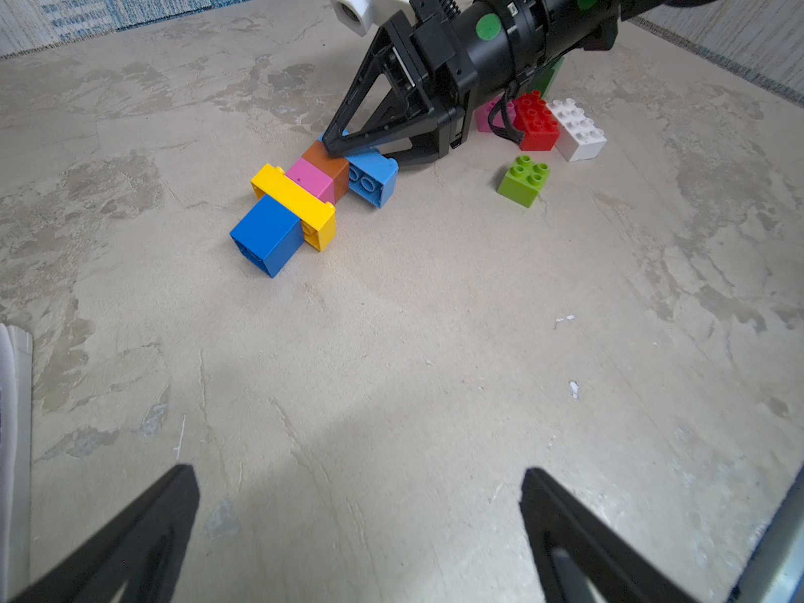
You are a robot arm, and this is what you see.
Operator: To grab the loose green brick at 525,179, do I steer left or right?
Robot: right
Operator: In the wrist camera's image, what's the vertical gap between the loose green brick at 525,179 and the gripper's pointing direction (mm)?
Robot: 38 mm up
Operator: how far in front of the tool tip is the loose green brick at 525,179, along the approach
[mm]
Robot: about 233 mm
